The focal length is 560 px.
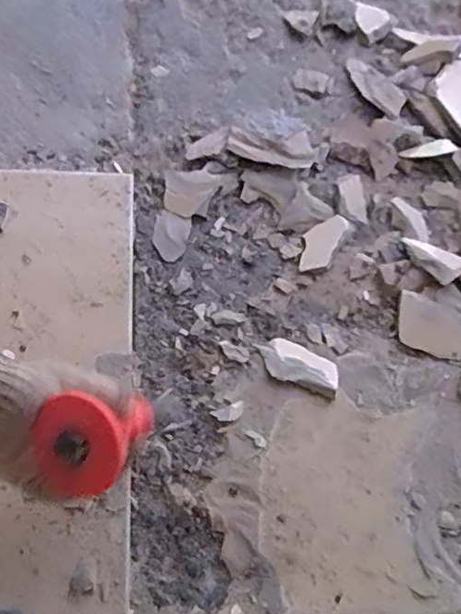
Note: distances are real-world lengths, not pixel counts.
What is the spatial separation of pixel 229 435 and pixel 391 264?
0.28m

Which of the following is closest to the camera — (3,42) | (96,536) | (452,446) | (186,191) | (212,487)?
(96,536)

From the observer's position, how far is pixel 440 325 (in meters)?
0.65

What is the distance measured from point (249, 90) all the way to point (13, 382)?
1.854 feet

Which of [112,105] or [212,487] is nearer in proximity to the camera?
[212,487]

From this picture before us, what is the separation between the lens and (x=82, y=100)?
742mm

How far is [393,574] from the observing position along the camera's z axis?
49.8 cm

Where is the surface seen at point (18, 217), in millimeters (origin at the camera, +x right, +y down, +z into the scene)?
(-242, -100, 628)

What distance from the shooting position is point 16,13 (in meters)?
0.79

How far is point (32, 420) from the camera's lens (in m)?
0.38

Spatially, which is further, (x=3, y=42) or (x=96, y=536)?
(x=3, y=42)

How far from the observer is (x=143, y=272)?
2.079 ft

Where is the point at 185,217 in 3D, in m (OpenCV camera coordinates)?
(-0.057, -0.101, 0.679)

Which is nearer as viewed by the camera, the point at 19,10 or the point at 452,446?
the point at 452,446

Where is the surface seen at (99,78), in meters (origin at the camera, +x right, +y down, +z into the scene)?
(-0.175, -0.290, 0.768)

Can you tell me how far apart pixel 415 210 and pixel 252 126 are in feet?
0.72

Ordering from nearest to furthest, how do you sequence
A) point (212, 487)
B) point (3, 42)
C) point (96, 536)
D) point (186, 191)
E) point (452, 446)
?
point (96, 536), point (212, 487), point (452, 446), point (186, 191), point (3, 42)

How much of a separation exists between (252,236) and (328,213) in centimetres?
9.7

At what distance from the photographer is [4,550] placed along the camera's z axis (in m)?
0.45

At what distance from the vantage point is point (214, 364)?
1.938 ft

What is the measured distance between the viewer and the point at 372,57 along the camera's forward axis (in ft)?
2.84

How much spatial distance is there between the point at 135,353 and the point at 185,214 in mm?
191

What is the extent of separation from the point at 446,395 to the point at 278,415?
6.99 inches
